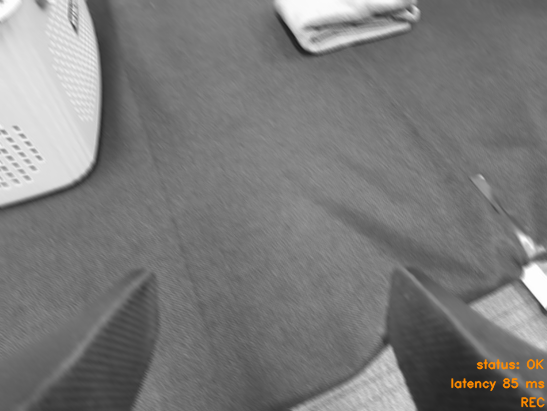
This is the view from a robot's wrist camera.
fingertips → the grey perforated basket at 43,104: 312 mm
